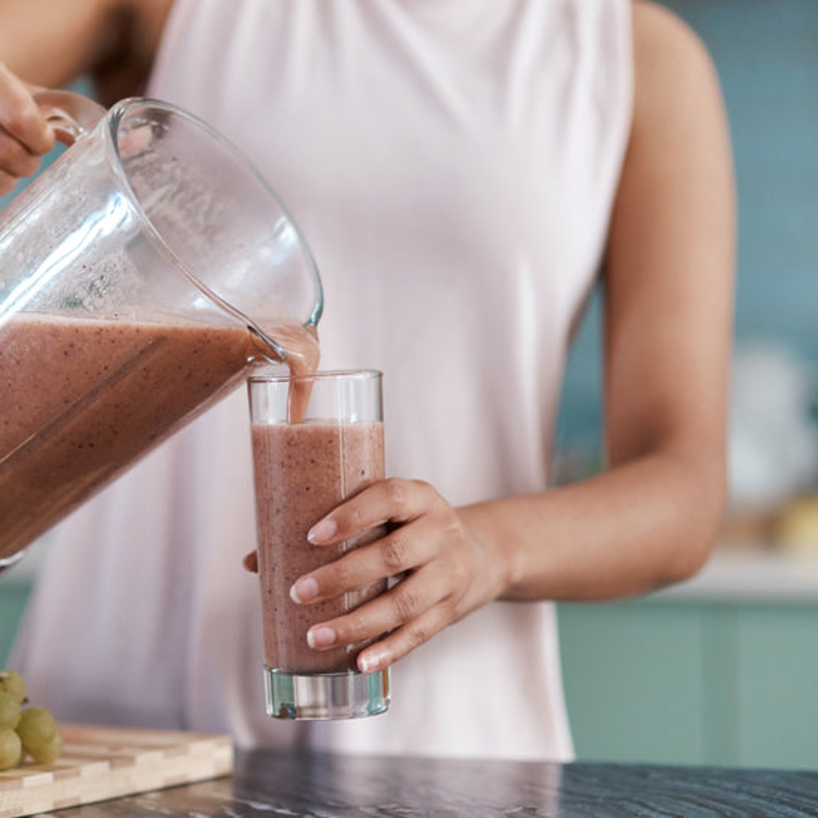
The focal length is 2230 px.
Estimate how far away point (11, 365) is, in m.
0.94
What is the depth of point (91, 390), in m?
0.93
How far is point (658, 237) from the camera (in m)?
1.22
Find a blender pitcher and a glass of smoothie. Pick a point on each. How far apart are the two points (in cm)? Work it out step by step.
Blender pitcher: at (40, 350), depth: about 93.4 cm
Glass of smoothie: at (290, 503), depth: about 93.6 cm
Gap in the image plane: about 12.3 cm
Depth gap = 93.6 - 93.4 = 0.2 cm
Total distance = sqrt(gap in the image plane^2 + depth gap^2) = sqrt(12.3^2 + 0.2^2) = 12.3 cm
